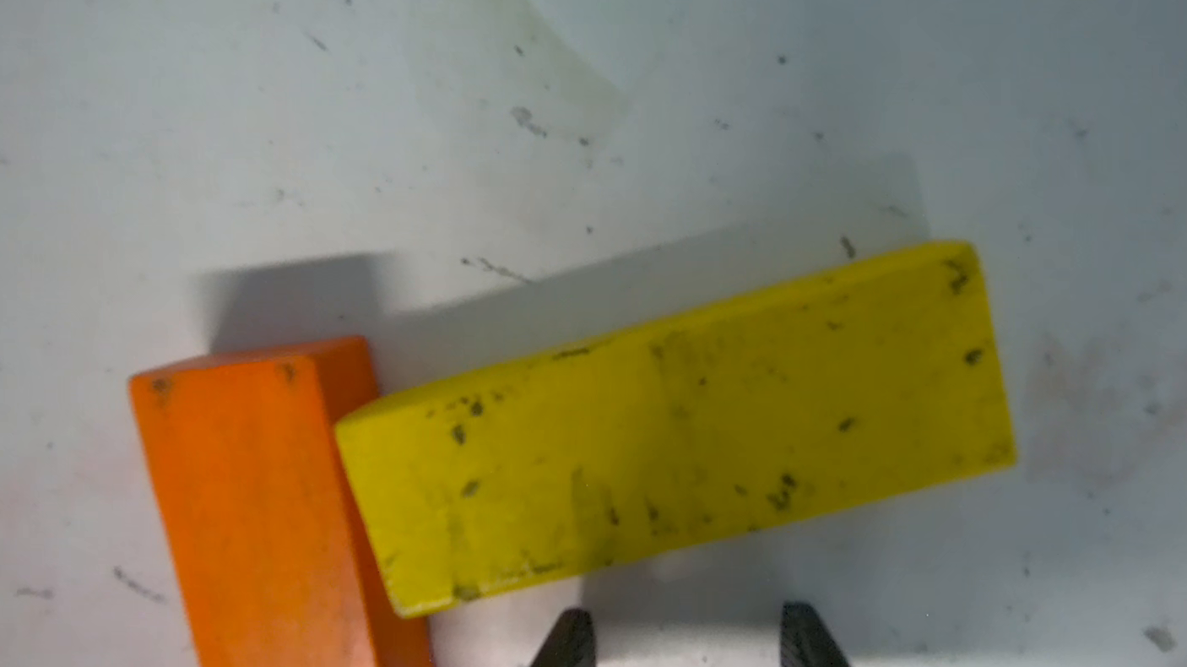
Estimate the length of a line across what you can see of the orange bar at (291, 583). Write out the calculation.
Real size ≈ 3.0 cm
Edge pixels: (184, 605), (376, 566)
Size in pixels = √((376 − 184)² + (605 − 566)²) = 196 px
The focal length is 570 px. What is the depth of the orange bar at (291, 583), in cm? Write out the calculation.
Distance from the camera = focal length × real size / size in pixels = 570 × 3.0 / 196 = 8.7 cm
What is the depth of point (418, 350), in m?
0.093
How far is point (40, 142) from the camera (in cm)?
9.2
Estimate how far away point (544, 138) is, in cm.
8.8
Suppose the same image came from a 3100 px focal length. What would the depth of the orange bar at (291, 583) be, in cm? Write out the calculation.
Distance from the camera = focal length × real size / size in pixels = 3100 × 3.0 / 196 = 47.4 cm
